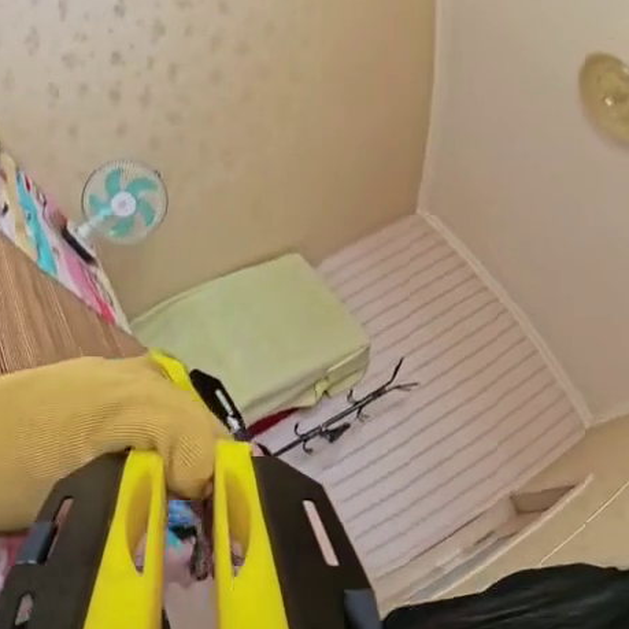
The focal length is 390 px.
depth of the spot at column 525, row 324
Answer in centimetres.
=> 334.0cm
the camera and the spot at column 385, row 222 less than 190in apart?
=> yes
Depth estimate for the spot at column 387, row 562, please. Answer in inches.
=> 96.0in
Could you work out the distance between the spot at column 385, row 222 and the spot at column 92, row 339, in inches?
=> 123.0in
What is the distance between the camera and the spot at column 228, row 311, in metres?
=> 2.812m
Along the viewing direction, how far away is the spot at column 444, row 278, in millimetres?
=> 3561mm
